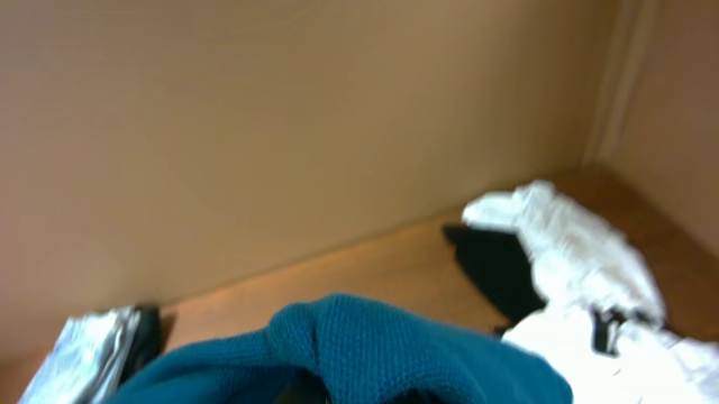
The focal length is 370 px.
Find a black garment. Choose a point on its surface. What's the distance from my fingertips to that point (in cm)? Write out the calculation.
Where the fingertips would meet: at (355, 334), depth ≈ 9.5 cm
Black garment: at (492, 259), depth ≈ 69.5 cm
Ahead = object depth − fingertip depth = 69.5 − 9.5 = 60.0 cm
Right of the fingertips ≈ 26.1 cm
Down from the fingertips ≈ 7.8 cm
Distance = √(ahead² + right² + down²) = √(60.0² + 26.1² + 7.8²) = 65.9 cm
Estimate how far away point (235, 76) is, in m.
0.538
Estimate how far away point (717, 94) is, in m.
0.538
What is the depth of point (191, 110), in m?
0.559
